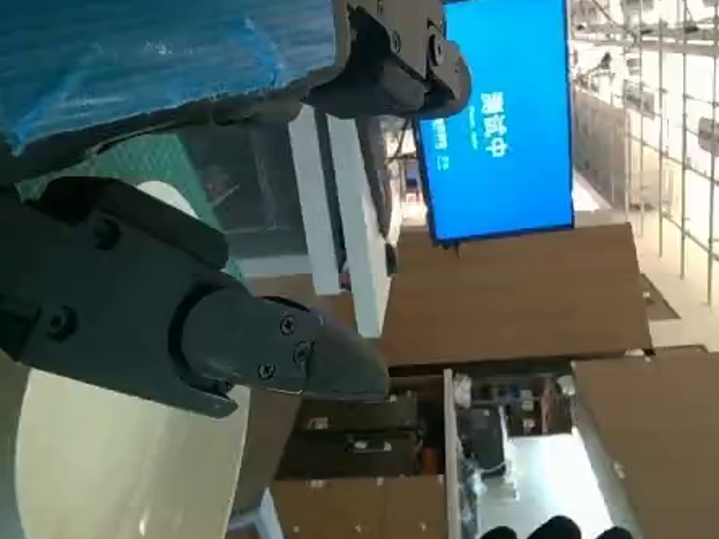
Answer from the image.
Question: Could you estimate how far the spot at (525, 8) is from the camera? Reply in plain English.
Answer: 4.1 ft from the camera.

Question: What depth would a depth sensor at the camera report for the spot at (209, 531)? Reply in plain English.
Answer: Maybe 1.3 ft.

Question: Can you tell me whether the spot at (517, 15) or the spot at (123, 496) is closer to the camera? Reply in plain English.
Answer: The spot at (123, 496).

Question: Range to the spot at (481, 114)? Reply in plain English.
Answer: About 4.5 ft.

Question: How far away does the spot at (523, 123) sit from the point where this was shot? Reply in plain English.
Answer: It's about 4.5 ft away.

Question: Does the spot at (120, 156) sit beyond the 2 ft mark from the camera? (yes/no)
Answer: No.

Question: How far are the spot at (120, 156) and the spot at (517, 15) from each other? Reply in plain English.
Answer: roughly 3.5 ft

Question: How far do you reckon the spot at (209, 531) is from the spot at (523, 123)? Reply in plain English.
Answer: They're about 3.8 ft apart.

